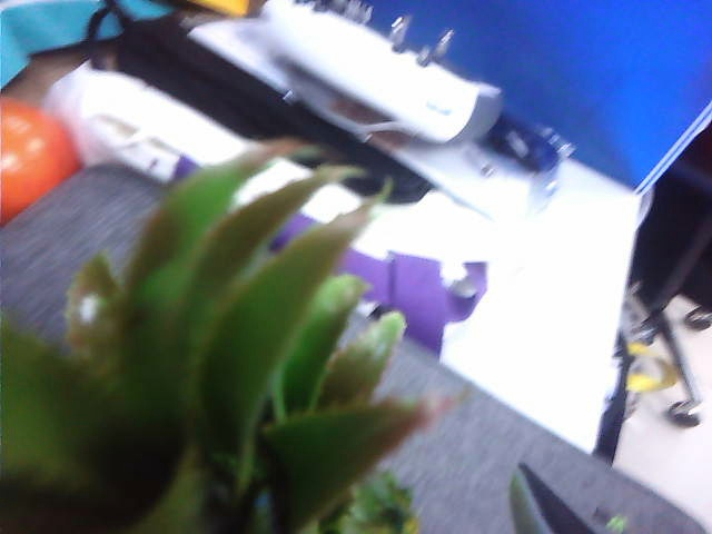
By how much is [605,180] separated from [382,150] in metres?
0.277

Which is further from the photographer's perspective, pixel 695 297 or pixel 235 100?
pixel 695 297

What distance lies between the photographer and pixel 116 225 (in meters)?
0.268

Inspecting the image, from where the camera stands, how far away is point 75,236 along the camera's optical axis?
0.258 metres

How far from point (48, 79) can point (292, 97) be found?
0.168m

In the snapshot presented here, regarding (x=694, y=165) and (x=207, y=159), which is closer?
(x=207, y=159)

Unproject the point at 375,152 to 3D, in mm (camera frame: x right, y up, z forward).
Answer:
(7, 85, 370)

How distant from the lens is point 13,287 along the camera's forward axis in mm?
237

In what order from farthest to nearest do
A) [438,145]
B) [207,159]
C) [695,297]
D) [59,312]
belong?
1. [695,297]
2. [438,145]
3. [207,159]
4. [59,312]

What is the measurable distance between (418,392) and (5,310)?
204 mm

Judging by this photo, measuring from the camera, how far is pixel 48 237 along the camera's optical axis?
9.99 inches

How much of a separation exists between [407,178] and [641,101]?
27.6 cm

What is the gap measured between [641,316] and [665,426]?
0.394 m

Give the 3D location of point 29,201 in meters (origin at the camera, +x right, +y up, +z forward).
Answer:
(-0.178, 0.035, 0.269)

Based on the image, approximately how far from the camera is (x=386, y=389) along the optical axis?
26.8cm

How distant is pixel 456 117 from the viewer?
0.339 metres

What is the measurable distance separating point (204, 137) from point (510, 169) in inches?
10.59

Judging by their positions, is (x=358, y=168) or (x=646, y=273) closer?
(x=358, y=168)

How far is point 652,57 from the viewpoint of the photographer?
457mm

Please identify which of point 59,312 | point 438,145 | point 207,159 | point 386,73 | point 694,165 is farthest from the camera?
point 694,165

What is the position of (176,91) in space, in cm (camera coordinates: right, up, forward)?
(-12.7, 11.9, 34.1)

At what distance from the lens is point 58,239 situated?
0.835ft

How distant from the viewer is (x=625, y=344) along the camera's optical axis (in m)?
0.922
